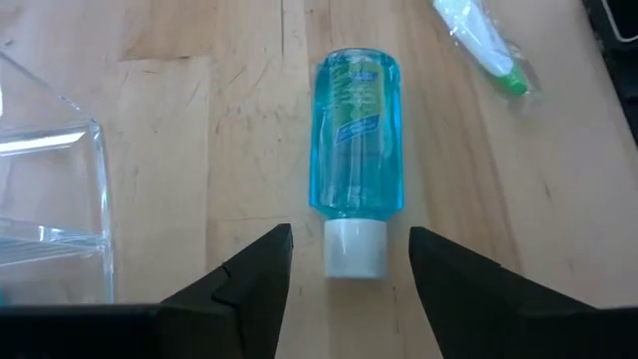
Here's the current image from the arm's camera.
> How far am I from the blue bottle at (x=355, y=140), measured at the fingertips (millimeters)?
roughly 36 millimeters
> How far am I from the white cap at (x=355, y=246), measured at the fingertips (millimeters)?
roughly 6 millimeters
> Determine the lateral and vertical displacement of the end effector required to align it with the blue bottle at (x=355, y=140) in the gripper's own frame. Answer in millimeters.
2 millimeters right, 29 millimeters up
